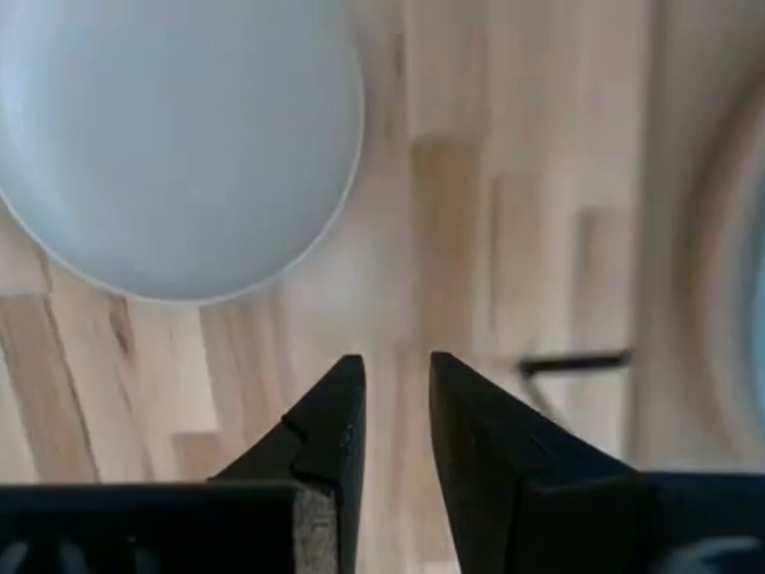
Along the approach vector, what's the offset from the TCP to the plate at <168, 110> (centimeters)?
Roughly 19.9 centimeters ahead of the tips.

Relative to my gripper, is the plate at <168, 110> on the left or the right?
Left, as far as I can tell.

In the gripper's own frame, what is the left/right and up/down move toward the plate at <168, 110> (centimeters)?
The gripper should go 11.0 centimeters to the left and 4.8 centimeters up.

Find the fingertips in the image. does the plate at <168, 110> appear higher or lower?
The plate at <168, 110> is higher in the image.

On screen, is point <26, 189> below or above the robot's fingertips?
Point <26, 189> appears above the robot's fingertips in the camera image.

